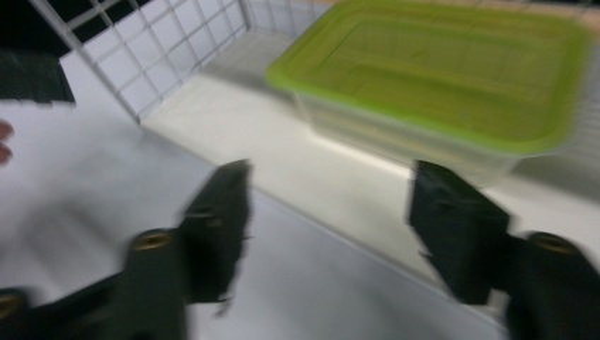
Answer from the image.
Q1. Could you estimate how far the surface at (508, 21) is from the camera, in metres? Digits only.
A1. 0.182

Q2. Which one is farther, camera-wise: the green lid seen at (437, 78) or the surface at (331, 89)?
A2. green lid seen at (437, 78)

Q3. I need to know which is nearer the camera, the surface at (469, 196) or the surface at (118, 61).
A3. surface at (469, 196)

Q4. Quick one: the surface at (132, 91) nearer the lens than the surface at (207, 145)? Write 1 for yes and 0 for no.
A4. 0

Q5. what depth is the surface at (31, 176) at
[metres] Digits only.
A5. 0.265

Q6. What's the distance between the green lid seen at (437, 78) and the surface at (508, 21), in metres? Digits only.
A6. 0.054

